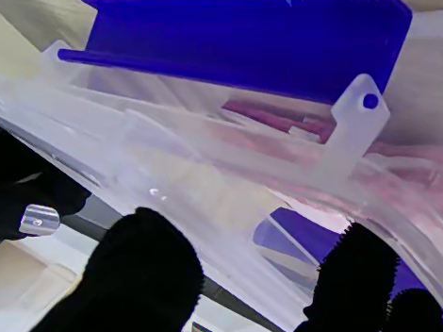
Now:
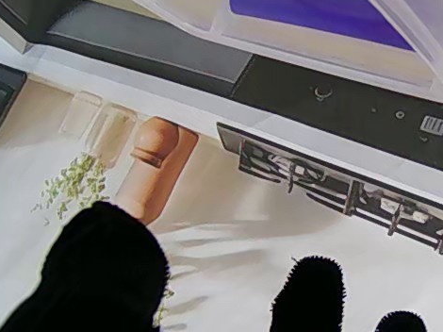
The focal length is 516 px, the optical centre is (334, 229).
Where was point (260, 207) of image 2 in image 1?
out of view
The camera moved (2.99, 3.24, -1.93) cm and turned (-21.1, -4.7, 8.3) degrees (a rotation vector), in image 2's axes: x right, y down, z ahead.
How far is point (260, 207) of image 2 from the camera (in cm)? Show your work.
Match in image 1: out of view, so can't triangulate
Depth: about 57.3 cm
